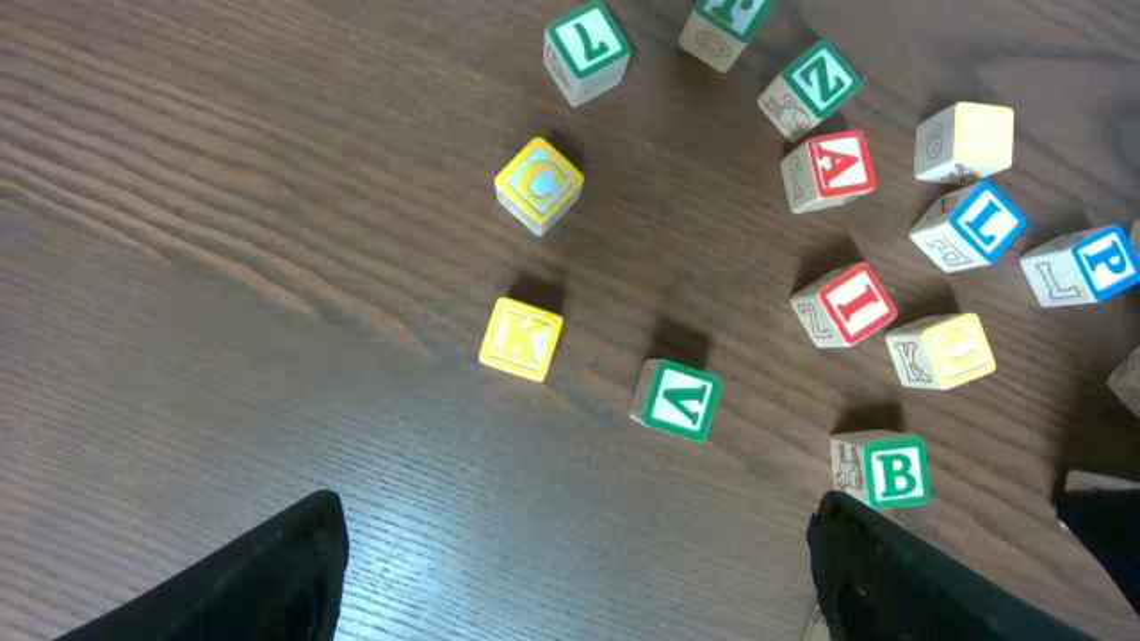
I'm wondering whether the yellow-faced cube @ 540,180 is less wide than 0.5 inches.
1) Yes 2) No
2
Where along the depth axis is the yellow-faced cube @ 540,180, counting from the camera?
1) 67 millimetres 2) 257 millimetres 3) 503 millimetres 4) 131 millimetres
2
